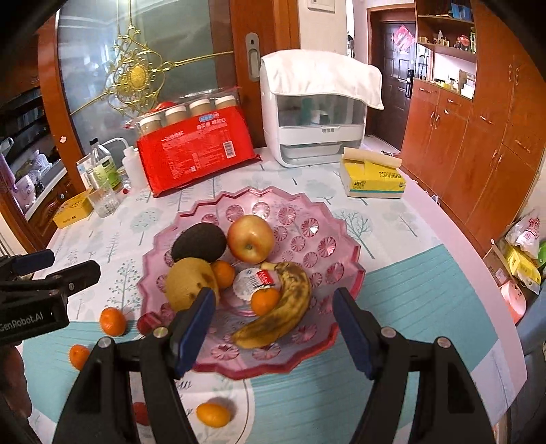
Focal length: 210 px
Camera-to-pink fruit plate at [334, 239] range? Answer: Around 268 mm.
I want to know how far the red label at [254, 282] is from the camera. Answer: Around 287 mm.
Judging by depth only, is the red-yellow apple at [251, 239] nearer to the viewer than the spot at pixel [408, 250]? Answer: Yes.
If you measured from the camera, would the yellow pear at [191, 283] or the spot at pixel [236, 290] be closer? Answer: The yellow pear at [191, 283].
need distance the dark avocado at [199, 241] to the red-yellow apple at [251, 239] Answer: Around 68 mm.
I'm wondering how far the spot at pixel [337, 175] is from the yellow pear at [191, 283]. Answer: Around 422 mm.
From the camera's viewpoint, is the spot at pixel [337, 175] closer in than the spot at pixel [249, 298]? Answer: No.
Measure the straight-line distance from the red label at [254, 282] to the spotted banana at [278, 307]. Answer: Around 85 mm.
